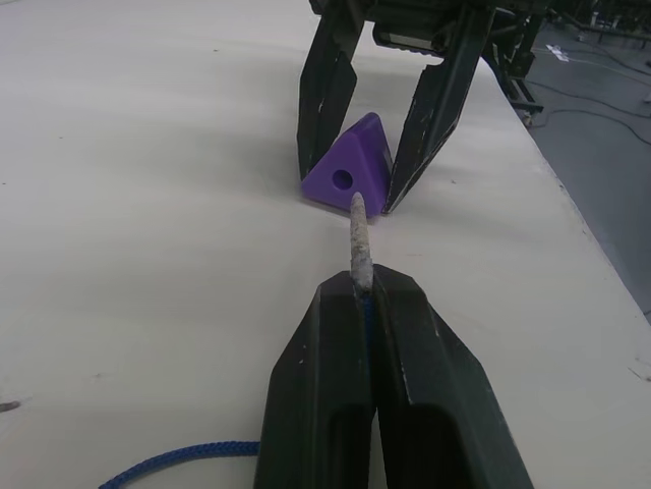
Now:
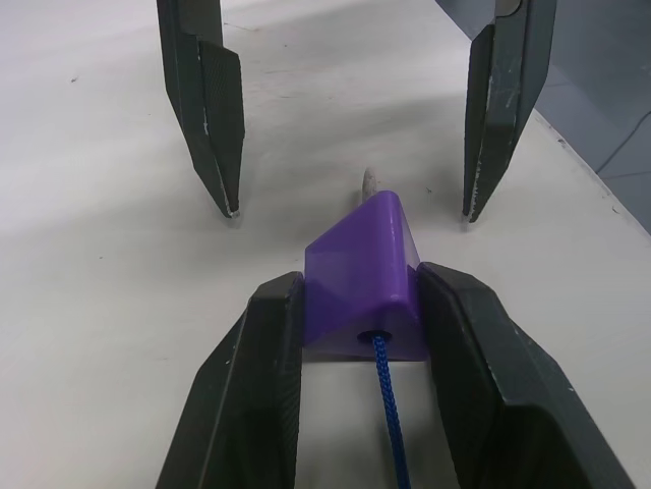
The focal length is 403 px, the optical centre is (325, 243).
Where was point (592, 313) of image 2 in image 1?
[544, 279]
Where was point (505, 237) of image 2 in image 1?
[499, 225]
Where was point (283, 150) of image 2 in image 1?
hidden
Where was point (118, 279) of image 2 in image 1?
[222, 163]
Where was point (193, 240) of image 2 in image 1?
[280, 161]
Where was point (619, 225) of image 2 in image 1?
[584, 244]
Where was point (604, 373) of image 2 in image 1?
[540, 309]
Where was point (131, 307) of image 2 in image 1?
[227, 179]
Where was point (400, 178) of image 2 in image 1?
[436, 175]
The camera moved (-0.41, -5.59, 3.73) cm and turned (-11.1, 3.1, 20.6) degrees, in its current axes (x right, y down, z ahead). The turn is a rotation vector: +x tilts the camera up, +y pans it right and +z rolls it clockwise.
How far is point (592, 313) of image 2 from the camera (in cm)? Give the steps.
Match in image 1: (544, 279)
Lens distortion: small
Corrected for the turn = (544, 279) rotated by (11.1, -3.1, -20.6) degrees = (506, 127)
Disparity in y = 127 - 313 = -186 px
Pixels from centre = 127 - 243 = -116 px
Depth = (focal length × move down - pixels from centre × move ahead) / disparity = (403 × (-5.59) - (-116) × 3.73) / (-186) = (-2252.77 - (-432.68)) / (-186) = -1820.09 / (-186) = 9.8 cm
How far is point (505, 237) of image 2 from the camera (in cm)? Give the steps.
Match in image 1: (499, 225)
Lens distortion: small
Corrected for the turn = (499, 225) rotated by (11.1, -3.1, -20.6) degrees = (449, 90)
Disparity in y = 90 - 237 = -147 px
Pixels from centre = 90 - 243 = -153 px
Depth = (focal length × move down - pixels from centre × move ahead) / disparity = (403 × (-5.59) - (-153) × 3.73) / (-147) = (-2252.77 - (-570.69)) / (-147) = -1682.08 / (-147) = 11.4 cm
